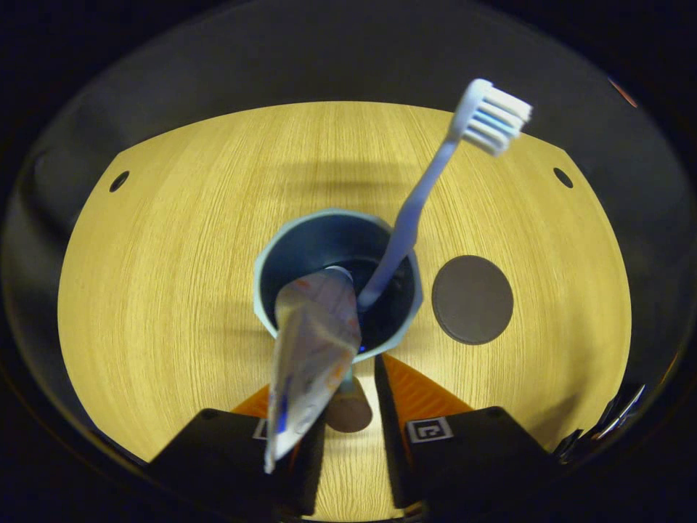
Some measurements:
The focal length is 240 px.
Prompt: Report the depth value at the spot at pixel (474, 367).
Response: ~20.3 centimeters.

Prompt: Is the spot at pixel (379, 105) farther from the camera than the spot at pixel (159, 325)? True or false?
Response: True.

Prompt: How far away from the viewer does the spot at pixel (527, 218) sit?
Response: ~27.1 centimeters.

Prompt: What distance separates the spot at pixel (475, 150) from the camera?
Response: ~31.1 centimeters.

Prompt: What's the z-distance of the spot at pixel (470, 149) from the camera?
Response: ~31.1 centimeters.

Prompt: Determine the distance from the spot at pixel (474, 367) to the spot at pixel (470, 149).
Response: ~37.2 centimeters.

